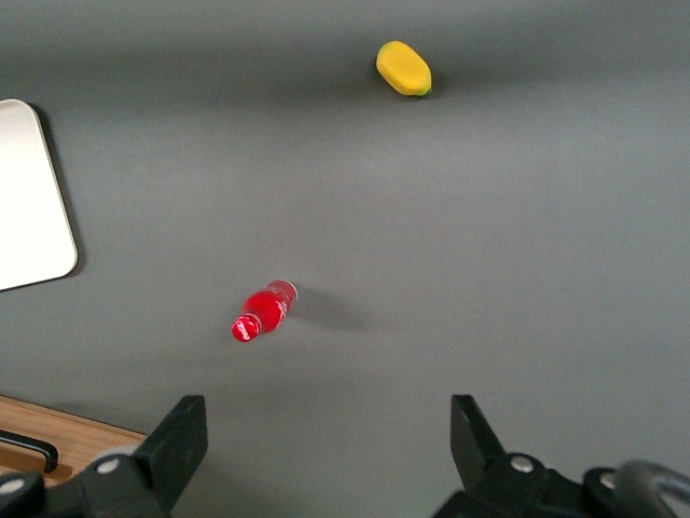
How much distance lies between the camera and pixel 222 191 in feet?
1.980

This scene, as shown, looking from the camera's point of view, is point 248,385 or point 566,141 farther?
point 248,385

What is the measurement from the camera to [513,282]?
0.609m

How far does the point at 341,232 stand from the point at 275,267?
108 millimetres

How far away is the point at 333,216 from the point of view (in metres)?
0.604

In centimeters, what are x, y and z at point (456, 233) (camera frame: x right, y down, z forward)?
(14.7, -3.1, 60.0)

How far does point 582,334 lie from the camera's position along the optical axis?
0.621m

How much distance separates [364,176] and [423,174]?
8.0 cm

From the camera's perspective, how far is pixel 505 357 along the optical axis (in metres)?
0.630

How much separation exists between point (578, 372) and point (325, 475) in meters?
0.414

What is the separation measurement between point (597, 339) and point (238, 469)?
0.579m

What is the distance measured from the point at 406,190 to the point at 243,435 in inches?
17.62

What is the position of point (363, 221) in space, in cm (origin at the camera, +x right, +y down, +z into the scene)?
(1.7, -4.8, 60.3)

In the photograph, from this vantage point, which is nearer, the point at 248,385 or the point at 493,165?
the point at 493,165

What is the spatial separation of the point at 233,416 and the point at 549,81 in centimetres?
65.3

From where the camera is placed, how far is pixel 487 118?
571 millimetres

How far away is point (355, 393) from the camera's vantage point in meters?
0.643

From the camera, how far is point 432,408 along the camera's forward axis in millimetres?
647

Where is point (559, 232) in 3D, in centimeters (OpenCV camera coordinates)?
(28.7, -3.2, 59.5)

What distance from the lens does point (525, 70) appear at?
560mm
